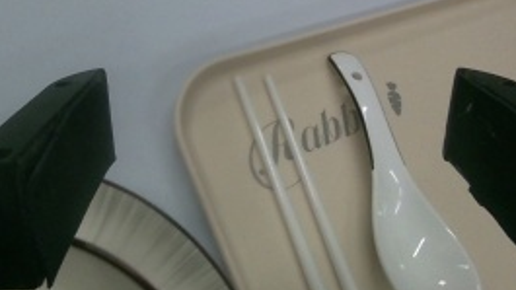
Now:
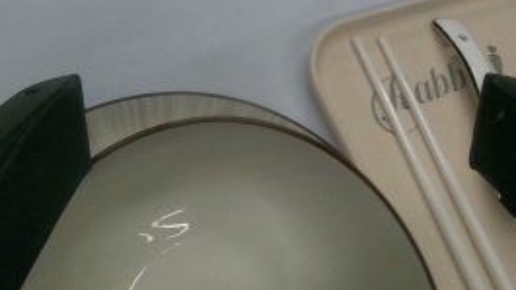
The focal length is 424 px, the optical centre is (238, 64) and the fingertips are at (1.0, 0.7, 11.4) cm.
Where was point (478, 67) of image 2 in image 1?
[370, 109]
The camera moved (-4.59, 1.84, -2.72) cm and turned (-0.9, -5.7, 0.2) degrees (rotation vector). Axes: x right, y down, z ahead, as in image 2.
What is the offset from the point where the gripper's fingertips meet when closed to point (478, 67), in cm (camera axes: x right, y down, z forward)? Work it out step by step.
Same point in image 1: (370, 109)
Lens distortion: small
Corrected for the turn = (370, 109) rotated by (0.9, 5.7, -0.2) degrees = (418, 103)
Shift in x = 418 - 478 = -60 px
Pixels from centre = 418 - 238 = 180 px
Depth = (focal length · move right - pixels from centre · move ahead) / shift = (424 · (-4.59) - 180 · (-2.72)) / (-60) = (-1946.16 - (-489.6)) / (-60) = -1456.56 / (-60) = 24.3 cm
Right of the camera = (x - centre x) · depth / focal length = (478 - 238) · 24.3 / 424 = 13.8 cm
Down from the camera = (y - centre y) · depth / focal length = (67 - 64) · 24.3 / 424 = 0.2 cm
From the fingertips = (right, down, depth) - fingertips = (13.8, 0.2, 24.3) - (1.0, 0.7, 11.4) = (12.8, -0.5, 12.9) cm
Between the fingers? no
